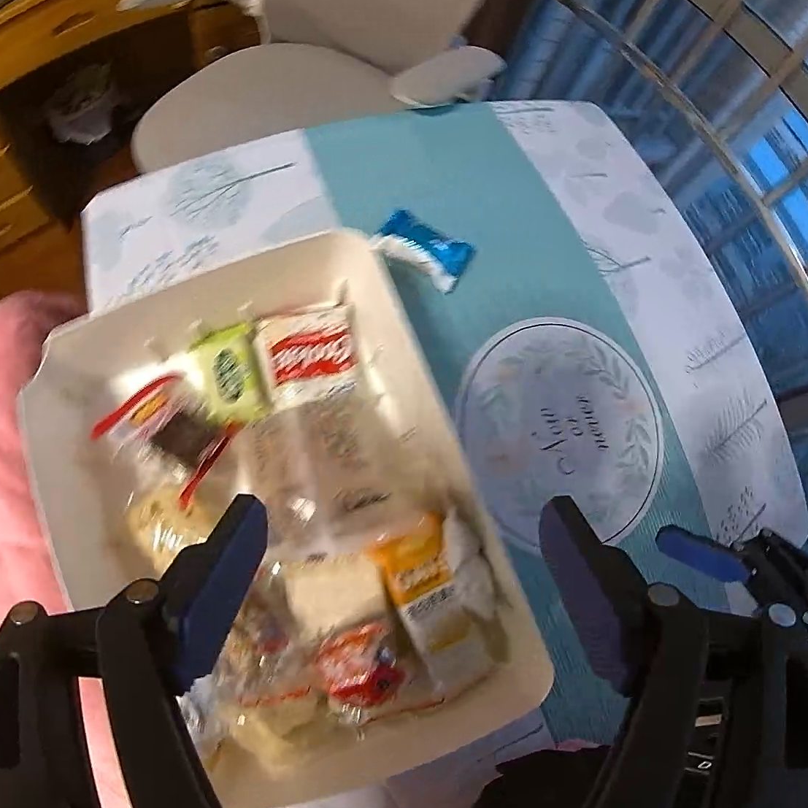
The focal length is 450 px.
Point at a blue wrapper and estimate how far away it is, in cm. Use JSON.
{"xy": [406, 239], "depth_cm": 35.3}
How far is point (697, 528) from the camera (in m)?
0.35
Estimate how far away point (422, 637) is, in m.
0.24
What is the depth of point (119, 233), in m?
0.34
